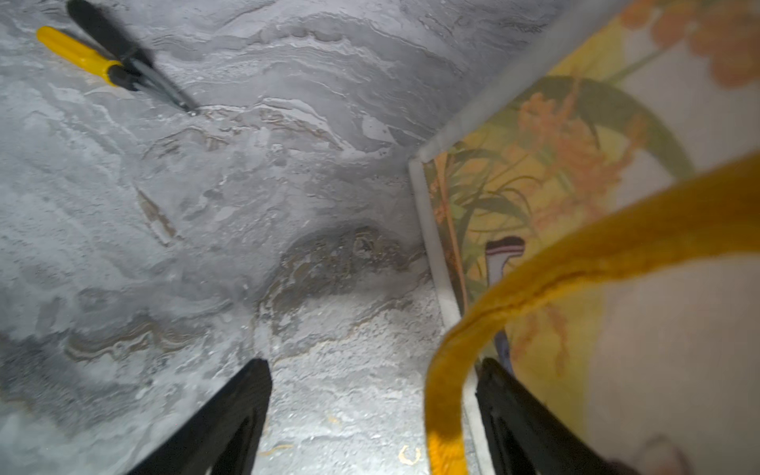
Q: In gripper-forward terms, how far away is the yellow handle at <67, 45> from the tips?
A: 18.6 cm
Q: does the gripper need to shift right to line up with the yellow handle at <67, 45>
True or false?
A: false
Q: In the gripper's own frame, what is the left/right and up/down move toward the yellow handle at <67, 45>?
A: left: 24.5 cm and up: 11.3 cm
